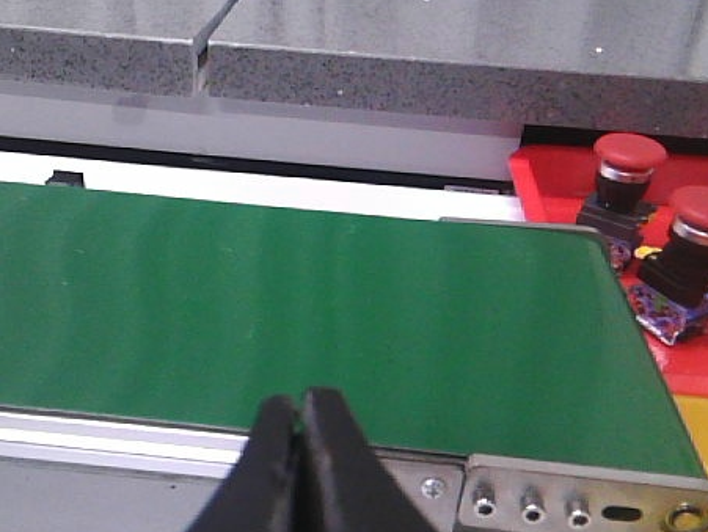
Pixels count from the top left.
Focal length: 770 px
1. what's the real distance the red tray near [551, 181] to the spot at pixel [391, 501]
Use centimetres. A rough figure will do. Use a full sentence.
As the crow flies, the red tray near [551, 181] to the spot at pixel [391, 501] is 50 cm.
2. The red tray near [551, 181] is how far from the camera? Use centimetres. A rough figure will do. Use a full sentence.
The distance from the camera to the red tray near [551, 181] is 55 cm.
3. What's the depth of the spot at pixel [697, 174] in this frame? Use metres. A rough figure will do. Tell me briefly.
The depth of the spot at pixel [697, 174] is 0.54 m.
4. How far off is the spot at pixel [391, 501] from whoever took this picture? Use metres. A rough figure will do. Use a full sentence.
The camera sees the spot at pixel [391, 501] at a depth of 0.08 m.
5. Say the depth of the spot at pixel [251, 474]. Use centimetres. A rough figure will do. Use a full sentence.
The z-distance from the camera to the spot at pixel [251, 474] is 9 cm.
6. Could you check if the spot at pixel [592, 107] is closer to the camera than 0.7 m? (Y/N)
Y
